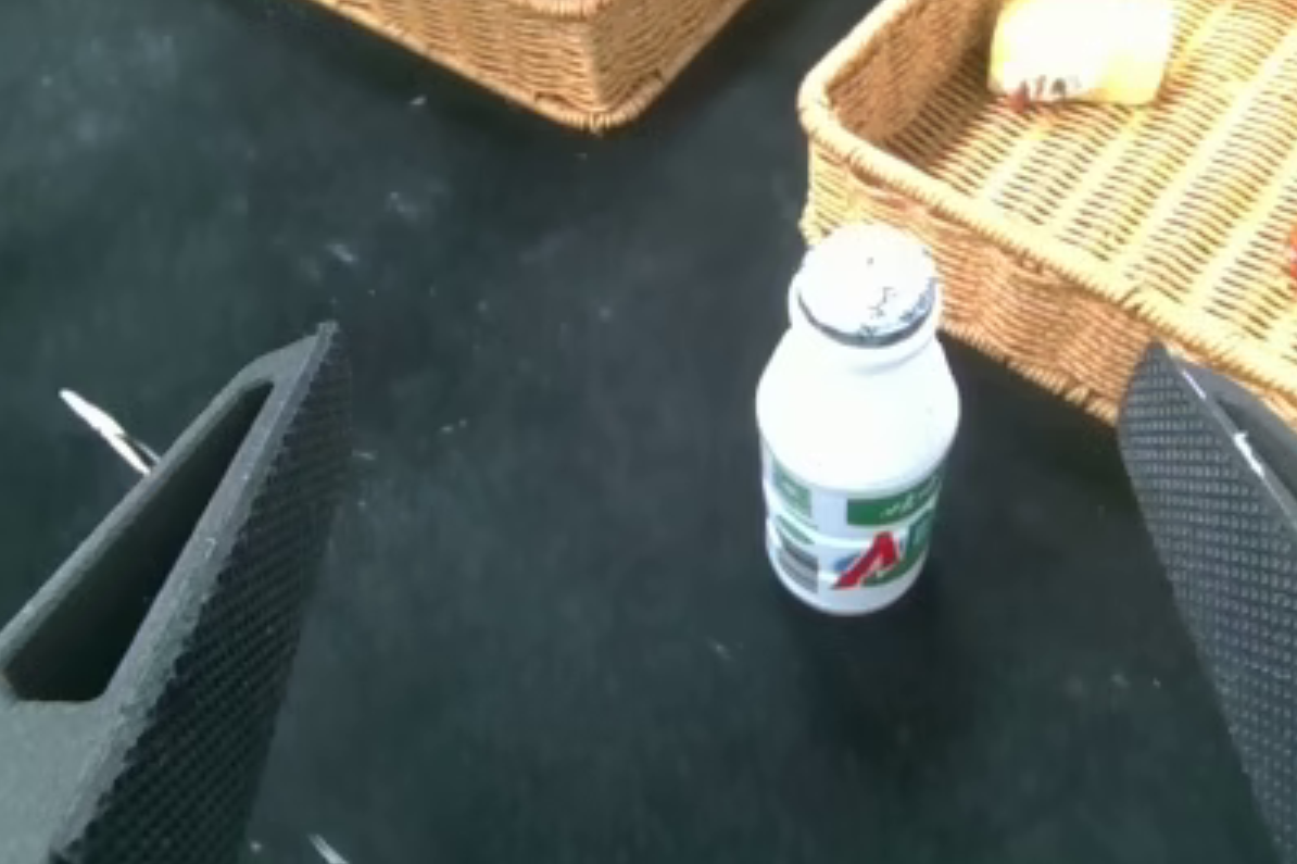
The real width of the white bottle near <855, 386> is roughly 49 millimeters.
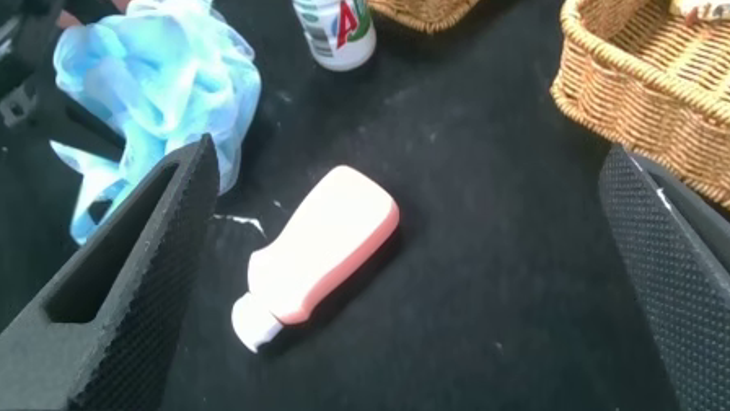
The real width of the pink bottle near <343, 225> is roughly 44 millimeters.
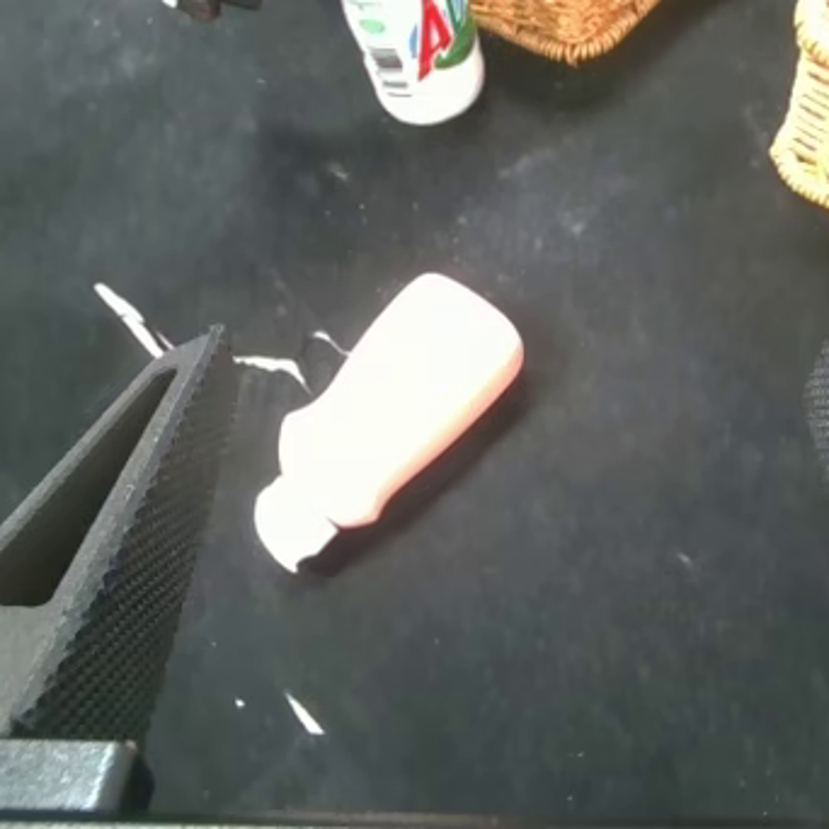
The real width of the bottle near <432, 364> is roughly 45 millimeters.
